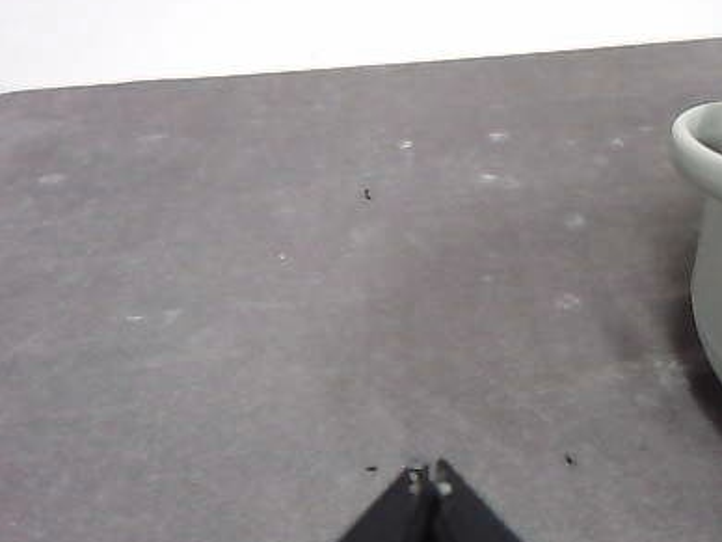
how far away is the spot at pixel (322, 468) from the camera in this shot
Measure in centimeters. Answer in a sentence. From the viewpoint of this photo, the spot at pixel (322, 468) is 31.2 cm away.
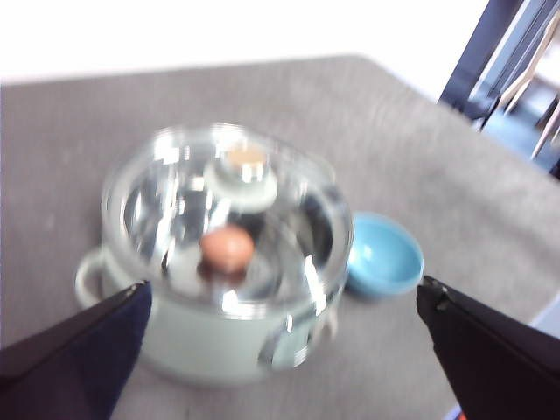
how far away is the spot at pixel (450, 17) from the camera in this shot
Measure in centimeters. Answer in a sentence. From the viewpoint of this photo, the spot at pixel (450, 17) is 140.4 cm away.
